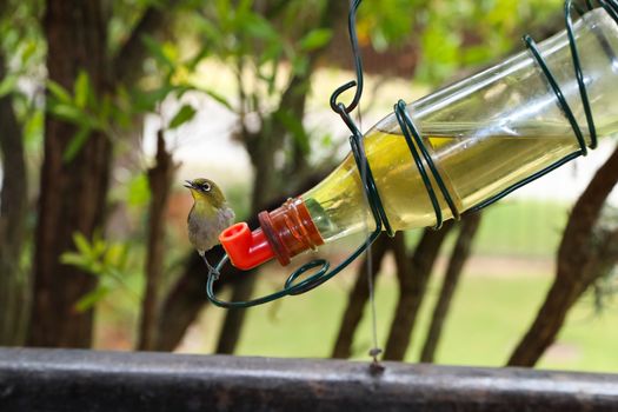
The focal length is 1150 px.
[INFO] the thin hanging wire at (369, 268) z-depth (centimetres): 140.2
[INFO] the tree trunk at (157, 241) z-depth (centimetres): 210.3
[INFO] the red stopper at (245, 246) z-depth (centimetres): 122.7
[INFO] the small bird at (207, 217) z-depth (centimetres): 128.5
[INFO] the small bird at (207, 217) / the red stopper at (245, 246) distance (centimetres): 8.0
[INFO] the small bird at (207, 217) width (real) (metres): 0.052
